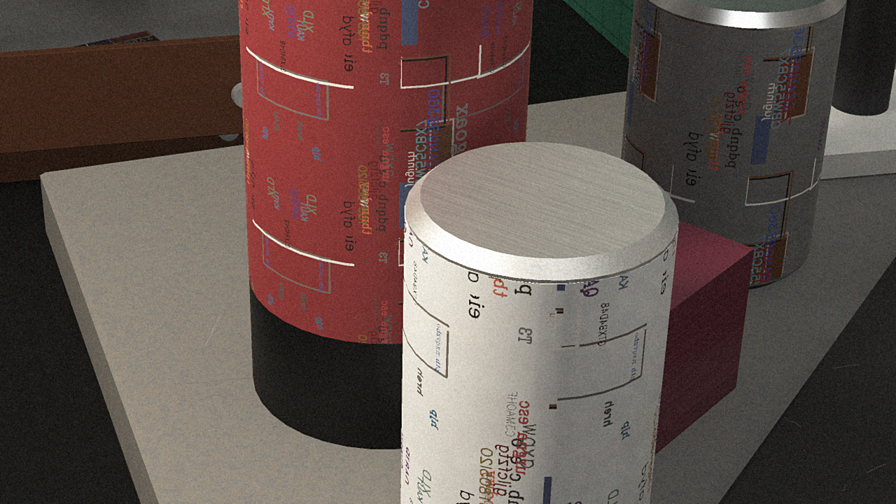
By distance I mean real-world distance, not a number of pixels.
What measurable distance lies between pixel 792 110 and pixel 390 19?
18.5cm

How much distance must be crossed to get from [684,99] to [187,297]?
0.626 feet

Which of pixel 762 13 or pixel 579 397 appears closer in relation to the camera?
pixel 579 397

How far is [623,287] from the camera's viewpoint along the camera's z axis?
0.447 m

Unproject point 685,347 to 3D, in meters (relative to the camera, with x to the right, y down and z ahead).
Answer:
(0.074, 0.030, 0.544)

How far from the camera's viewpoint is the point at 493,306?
44.5 cm

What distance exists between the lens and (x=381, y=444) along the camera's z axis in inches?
21.70

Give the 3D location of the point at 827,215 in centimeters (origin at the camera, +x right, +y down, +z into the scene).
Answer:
(15.1, -1.4, 69.3)

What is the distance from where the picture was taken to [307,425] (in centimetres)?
55.5

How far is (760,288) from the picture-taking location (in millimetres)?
643

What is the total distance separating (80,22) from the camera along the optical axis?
2.077 metres

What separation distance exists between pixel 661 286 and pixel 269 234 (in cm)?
13.3

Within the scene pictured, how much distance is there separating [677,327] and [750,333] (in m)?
0.090

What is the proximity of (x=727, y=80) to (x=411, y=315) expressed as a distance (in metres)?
0.178

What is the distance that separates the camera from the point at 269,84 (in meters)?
0.504

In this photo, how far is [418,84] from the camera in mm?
490

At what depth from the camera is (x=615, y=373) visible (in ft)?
1.509

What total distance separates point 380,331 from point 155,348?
4.18 inches

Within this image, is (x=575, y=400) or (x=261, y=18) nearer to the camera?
(x=575, y=400)

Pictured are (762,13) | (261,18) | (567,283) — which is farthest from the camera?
(762,13)

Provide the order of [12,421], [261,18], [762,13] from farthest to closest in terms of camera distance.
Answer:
[12,421]
[762,13]
[261,18]

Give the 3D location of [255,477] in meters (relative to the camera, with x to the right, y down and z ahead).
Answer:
(-0.060, 0.070, 0.538)
